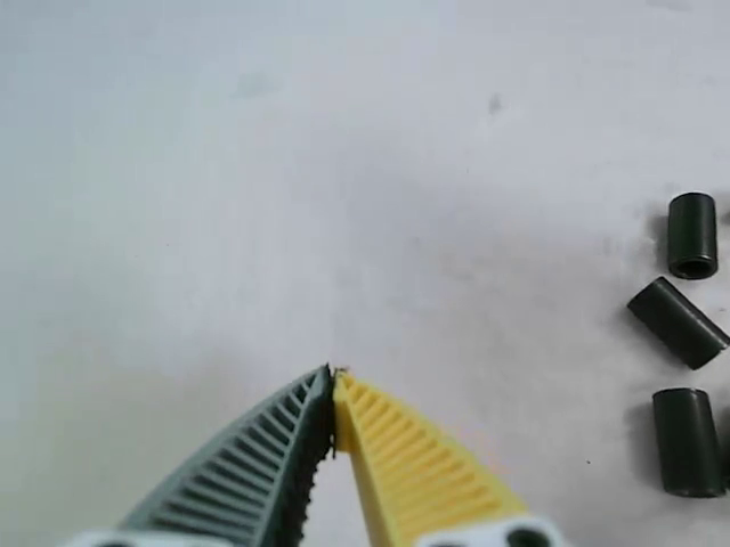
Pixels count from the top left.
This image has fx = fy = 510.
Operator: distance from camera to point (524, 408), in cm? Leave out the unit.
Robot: 22.2
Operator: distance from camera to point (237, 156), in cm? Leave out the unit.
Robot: 33.1
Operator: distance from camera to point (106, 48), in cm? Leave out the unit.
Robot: 41.1
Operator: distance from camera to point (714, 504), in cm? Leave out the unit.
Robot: 19.6
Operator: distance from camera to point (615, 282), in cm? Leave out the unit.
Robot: 24.5
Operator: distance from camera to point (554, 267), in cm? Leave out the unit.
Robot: 25.4
